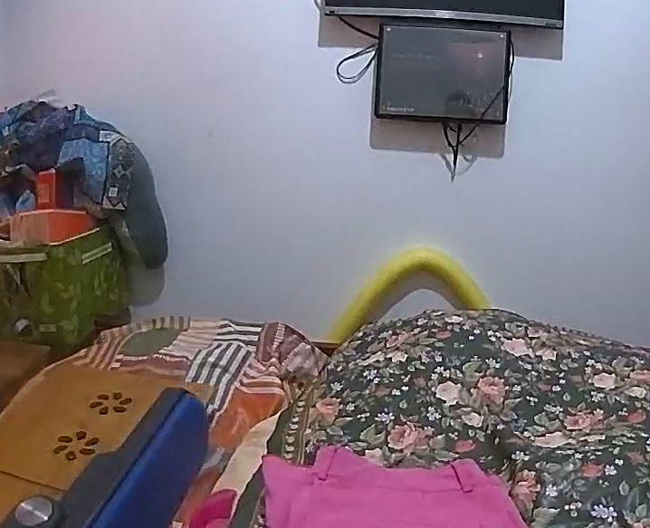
The range from the camera to the wooden lap table at 73,450 is 0.75 m.
A string stretched from the yellow foam tube at 417,278 to pixel 326,52 would measure 0.77 m.
The yellow foam tube at 417,278 is at a depth of 1.76 m.
From the viewpoint of this photo, pixel 555,273 is 1.71 m away.
The range from the camera to pixel 326,52 is 1.65 m.
In this photo, of pixel 327,128 and pixel 20,486, the one closer to the camera is pixel 20,486.
From the viewpoint of this photo, pixel 136,283 is 1.93 m away.
